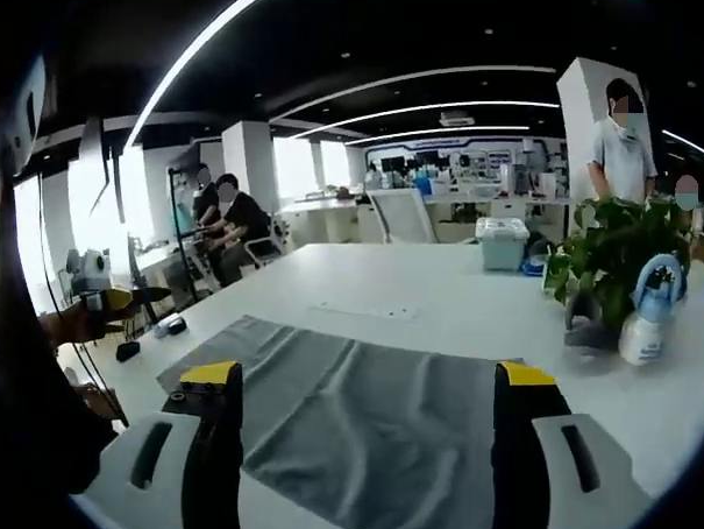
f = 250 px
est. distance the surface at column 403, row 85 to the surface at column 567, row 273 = 4.40 m
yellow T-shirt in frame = false
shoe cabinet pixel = not found
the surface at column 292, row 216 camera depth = 3.50 m
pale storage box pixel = column 502, row 241
